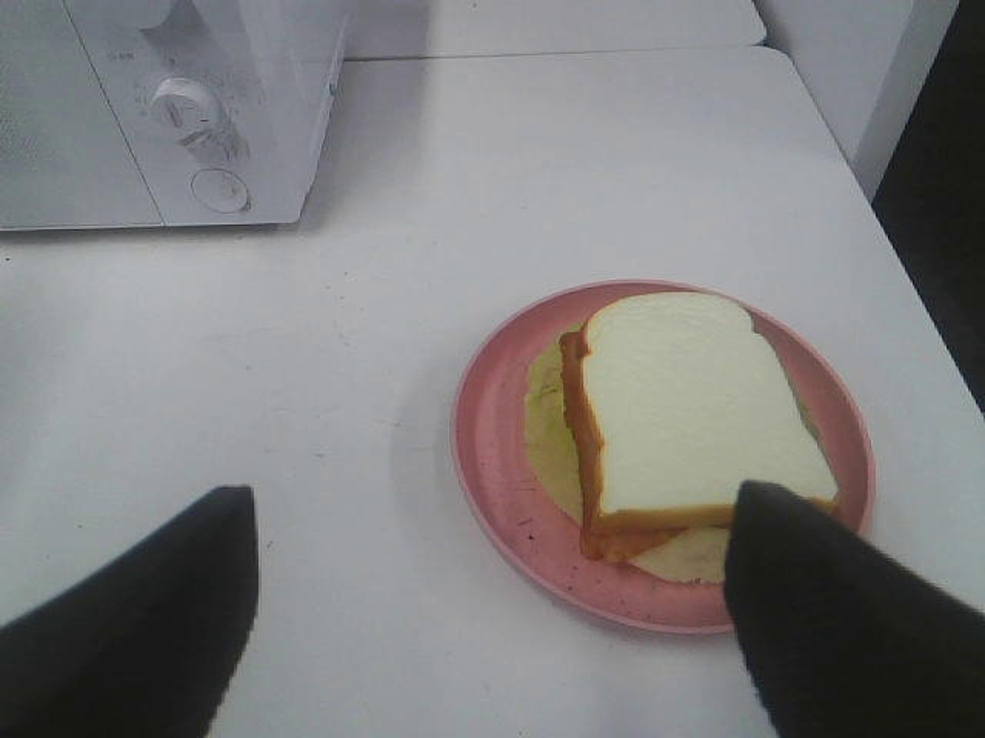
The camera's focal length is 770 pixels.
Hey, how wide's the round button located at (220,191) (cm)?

3.5 centimetres

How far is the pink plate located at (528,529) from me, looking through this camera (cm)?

38.1 centimetres

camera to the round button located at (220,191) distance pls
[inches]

19.9 inches

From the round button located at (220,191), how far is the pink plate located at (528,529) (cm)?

30.1 centimetres

